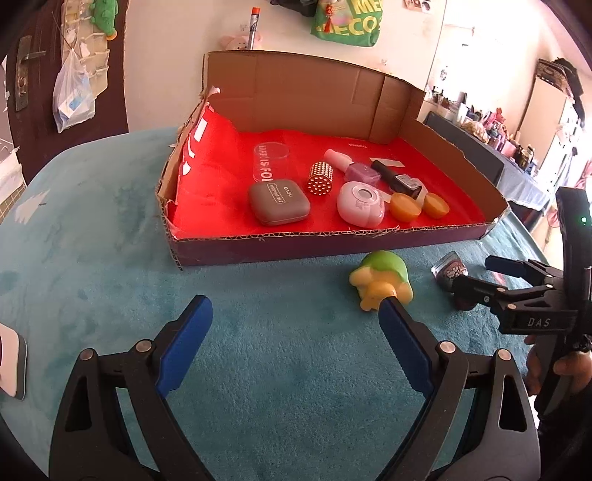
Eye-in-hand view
**Question:** Tell me the actual length of the studded gold cylinder.
A. 37 mm B. 56 mm C. 25 mm D. 84 mm
**Answer:** A

**Question:** How far off is the cardboard tray from whoever took this picture?
A. 367 mm B. 241 mm C. 158 mm
**Answer:** C

**Question:** Do you think the green toy or the white compact is closer to the camera?
A. the green toy B. the white compact
**Answer:** A

**Question:** will need to grip the studded gold cylinder, how wide is it
A. 13 mm B. 7 mm C. 23 mm
**Answer:** C

**Question:** what depth is the grey case at
A. 98 mm B. 186 mm
**Answer:** B

**Question:** How far is the green toy @ (381, 278) located from the teal blanket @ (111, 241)?
A. 339 mm B. 219 mm
**Answer:** B

**Question:** How far away does the studded gold cylinder sit from the point where this was shot?
A. 125 mm B. 218 mm
**Answer:** B

